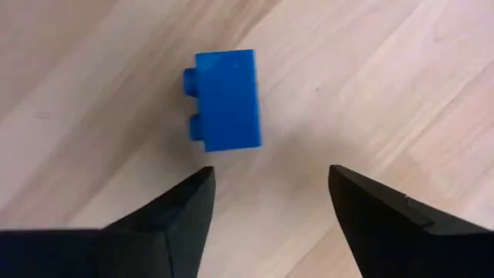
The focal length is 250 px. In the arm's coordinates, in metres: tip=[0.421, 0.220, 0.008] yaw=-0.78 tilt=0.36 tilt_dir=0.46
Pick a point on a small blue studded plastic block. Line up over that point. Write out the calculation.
Small blue studded plastic block: pixel (225, 98)
Spot straight below the gripper: (267, 179)
Offset right in the image ≈ -0.021 m
Offset up in the image ≈ 0.031 m
Image right, in the arm's axes = (cos(yaw), sin(yaw)) = (cos(-0.78), sin(-0.78)) = (0.711, -0.703)
Image up, in the arm's axes = (-sin(yaw), cos(yaw)) = (0.703, 0.711)
Move = offset right × image right + offset up × image up = -0.021 × (0.711, -0.703) + 0.031 × (0.703, 0.711) = (0.007, 0.037) m
Target = tip + move = (0.421, 0.220) + (0.007, 0.037) = (0.428, 0.257) m
Distance to move = √(0.007² + 0.037²) = 0.038 m
Lined up before moving (within 0.02 m)? 0.038 ≥ 0.02, so no
